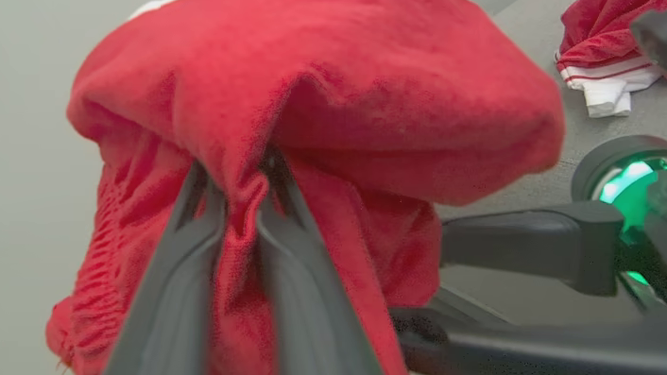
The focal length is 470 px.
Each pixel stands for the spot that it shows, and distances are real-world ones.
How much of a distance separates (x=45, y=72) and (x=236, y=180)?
1.874ft

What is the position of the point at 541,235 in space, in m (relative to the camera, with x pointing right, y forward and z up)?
(0.064, 0.160, -0.014)

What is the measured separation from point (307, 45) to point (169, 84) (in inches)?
1.17

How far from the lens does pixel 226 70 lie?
0.284ft

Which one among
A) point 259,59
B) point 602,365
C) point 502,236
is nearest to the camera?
point 259,59

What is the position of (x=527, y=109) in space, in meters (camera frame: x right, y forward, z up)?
(0.048, 0.123, 0.020)

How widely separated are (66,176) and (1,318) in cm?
21.2

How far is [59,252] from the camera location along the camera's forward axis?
1.990ft

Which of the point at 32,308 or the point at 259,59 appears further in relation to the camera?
the point at 32,308

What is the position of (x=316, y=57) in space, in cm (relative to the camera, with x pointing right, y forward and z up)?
(-0.3, 9.1, 2.6)

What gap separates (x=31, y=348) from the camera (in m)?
0.621

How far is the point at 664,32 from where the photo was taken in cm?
11.0

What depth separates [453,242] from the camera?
168 millimetres

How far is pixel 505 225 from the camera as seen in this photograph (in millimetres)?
162

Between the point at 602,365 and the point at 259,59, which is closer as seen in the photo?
the point at 259,59

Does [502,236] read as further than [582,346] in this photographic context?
Yes

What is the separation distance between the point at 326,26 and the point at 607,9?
475 millimetres

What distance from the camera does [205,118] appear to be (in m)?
0.084

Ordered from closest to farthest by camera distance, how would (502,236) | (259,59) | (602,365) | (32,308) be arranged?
1. (259,59)
2. (602,365)
3. (502,236)
4. (32,308)

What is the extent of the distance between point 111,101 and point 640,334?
127 millimetres

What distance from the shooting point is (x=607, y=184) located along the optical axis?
0.602ft

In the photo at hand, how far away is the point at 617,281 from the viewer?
0.541ft

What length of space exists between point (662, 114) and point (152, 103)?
488 millimetres
